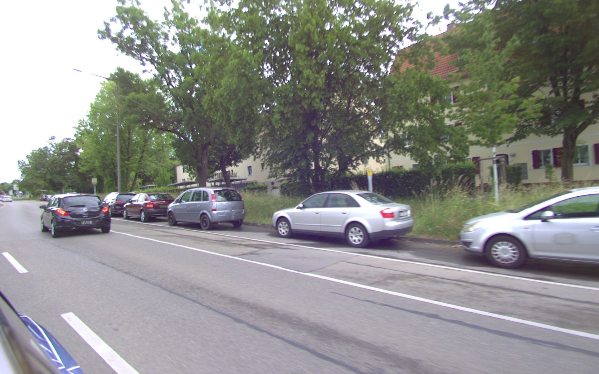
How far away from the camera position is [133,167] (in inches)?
1609

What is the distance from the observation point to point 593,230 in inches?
195

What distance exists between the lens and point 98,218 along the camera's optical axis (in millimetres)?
10160

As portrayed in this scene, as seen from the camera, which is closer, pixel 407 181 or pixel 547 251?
pixel 547 251

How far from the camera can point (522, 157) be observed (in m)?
22.1

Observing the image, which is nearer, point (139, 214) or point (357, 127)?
point (139, 214)

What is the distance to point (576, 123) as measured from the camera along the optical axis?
13385mm

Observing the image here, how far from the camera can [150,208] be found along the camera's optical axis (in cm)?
1488

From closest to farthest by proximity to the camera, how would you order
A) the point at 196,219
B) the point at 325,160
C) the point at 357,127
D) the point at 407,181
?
the point at 196,219 < the point at 325,160 < the point at 357,127 < the point at 407,181

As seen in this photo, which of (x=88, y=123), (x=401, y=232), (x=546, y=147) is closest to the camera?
(x=401, y=232)

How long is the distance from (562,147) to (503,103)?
15.3 metres

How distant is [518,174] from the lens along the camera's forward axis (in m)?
20.0

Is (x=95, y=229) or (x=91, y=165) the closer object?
(x=95, y=229)

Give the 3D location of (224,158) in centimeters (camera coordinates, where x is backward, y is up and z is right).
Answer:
(-3845, 325, -870)

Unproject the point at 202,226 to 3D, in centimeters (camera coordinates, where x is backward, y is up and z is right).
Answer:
(-1177, -149, -348)

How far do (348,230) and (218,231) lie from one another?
5494mm

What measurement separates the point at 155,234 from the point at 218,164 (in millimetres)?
25860

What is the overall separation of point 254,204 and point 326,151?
4647 mm

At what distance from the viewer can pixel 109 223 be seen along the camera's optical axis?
10407 mm

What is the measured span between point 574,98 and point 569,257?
15.9 m

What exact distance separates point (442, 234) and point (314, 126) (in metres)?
7.92

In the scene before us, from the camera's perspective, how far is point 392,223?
7.46 metres

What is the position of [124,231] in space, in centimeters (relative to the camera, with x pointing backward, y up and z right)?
(-1194, -170, -653)
